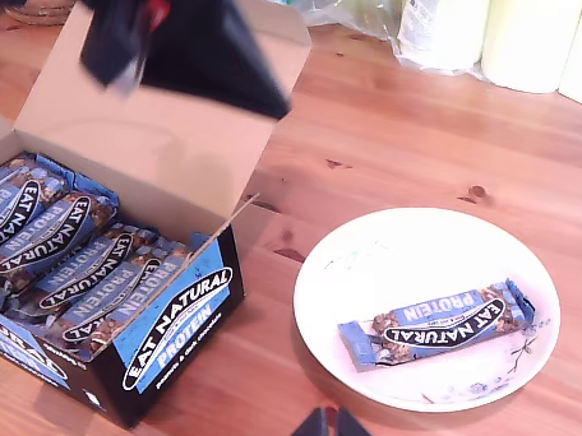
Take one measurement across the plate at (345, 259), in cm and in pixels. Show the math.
Real span ≈ 19.4 cm
Edges: (294, 310), (560, 310)
Apparent span = 560 - 294 = 266 px
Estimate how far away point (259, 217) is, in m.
0.547
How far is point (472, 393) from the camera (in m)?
0.404
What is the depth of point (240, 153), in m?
0.420
